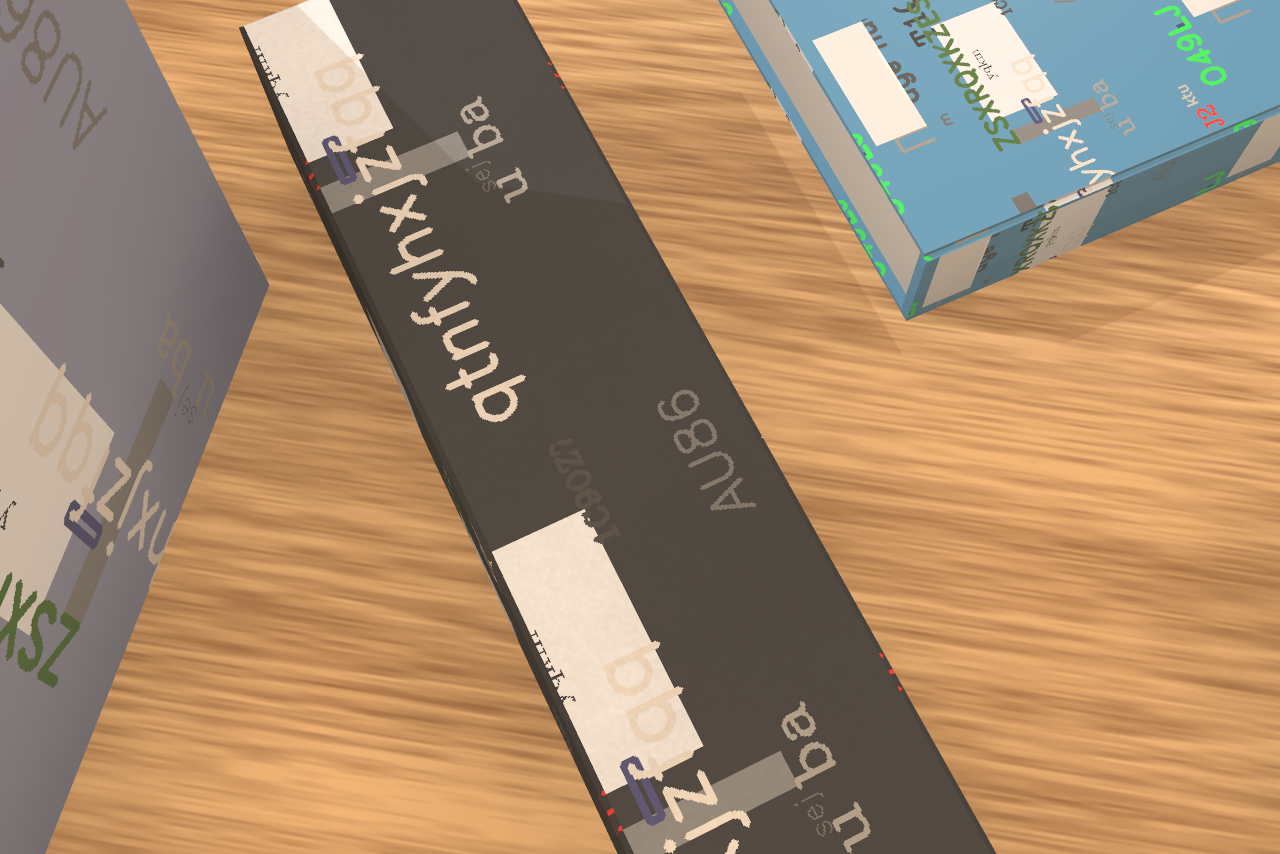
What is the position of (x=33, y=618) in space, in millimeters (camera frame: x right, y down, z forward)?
(-80, 25, 199)

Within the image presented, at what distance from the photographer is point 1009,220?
0.235 m

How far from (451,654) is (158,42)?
128 mm

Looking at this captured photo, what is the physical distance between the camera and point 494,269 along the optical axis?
0.705 feet

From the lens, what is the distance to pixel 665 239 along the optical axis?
258mm

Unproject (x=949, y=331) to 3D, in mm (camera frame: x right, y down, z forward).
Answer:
(52, -16, 251)

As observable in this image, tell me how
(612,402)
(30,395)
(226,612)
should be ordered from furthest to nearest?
(226,612) → (612,402) → (30,395)

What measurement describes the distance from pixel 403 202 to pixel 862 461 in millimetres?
83

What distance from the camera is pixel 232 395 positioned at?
0.813 ft

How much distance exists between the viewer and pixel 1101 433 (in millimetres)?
244

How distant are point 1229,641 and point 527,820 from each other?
0.110 metres

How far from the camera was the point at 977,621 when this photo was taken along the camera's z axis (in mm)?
232

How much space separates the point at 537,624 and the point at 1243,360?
0.130 m

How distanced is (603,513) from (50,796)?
92 mm

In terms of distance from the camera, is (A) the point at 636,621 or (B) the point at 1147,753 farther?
(B) the point at 1147,753

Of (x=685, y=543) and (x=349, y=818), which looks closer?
(x=685, y=543)

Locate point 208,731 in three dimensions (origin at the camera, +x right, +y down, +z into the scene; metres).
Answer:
(-0.065, 0.046, 0.227)

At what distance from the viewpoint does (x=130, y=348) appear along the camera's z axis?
20.9 centimetres

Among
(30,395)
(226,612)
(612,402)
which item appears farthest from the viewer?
(226,612)

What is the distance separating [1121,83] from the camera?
0.800 feet

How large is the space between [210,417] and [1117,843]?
0.154m

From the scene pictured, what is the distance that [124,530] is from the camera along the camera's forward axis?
22.0 cm

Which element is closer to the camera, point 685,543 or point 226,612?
point 685,543
